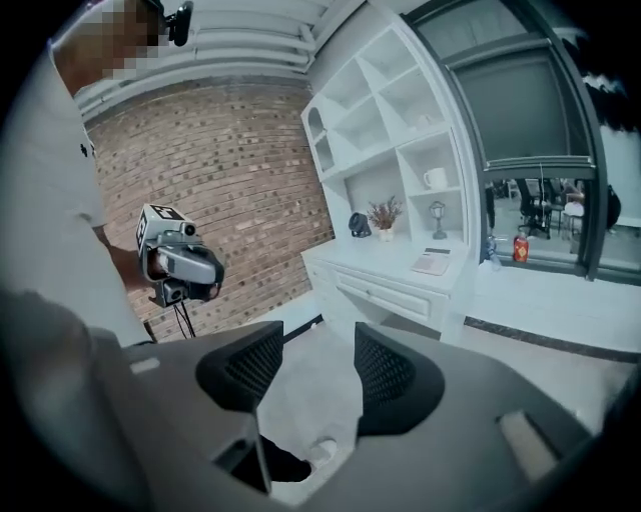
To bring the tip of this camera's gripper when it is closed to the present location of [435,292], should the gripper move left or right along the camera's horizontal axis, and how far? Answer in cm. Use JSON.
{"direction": "right", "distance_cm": 34.6}

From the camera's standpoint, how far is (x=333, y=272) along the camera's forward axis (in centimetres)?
86.9

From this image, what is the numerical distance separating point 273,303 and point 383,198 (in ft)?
4.122

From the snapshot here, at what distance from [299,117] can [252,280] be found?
1.580 metres

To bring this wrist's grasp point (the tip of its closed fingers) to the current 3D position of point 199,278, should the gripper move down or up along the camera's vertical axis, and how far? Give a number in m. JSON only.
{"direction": "up", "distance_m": 0.020}

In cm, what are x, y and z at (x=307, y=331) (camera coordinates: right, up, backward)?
(-12.2, -77.9, -135.7)

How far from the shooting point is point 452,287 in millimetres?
341

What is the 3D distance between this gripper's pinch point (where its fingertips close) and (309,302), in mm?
1338

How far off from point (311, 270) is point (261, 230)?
50.4cm

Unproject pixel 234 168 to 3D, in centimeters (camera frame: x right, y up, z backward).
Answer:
(-65.1, 63.0, -97.8)

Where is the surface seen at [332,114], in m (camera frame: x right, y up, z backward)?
(0.080, 0.962, -0.848)

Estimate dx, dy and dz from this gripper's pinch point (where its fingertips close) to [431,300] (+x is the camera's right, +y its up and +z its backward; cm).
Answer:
(34.5, -9.9, -28.4)

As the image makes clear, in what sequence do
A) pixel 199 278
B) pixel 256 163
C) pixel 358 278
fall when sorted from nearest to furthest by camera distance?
1. pixel 199 278
2. pixel 358 278
3. pixel 256 163

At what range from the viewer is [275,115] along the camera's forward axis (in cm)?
106.9

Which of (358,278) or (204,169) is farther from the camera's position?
(204,169)

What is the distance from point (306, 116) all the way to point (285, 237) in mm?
1055

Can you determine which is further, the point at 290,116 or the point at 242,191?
the point at 290,116

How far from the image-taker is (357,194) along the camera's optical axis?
1319mm

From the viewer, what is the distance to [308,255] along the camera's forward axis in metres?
1.111

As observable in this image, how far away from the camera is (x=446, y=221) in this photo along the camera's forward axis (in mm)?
761

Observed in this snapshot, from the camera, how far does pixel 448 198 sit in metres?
0.715

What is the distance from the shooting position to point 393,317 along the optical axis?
1.208 metres

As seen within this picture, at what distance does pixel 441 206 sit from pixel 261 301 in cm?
137.2

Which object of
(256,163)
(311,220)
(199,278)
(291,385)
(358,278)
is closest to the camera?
(199,278)

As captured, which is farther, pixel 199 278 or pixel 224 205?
pixel 224 205

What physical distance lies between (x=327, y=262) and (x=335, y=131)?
3.039 feet

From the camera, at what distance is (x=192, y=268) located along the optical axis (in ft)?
0.494
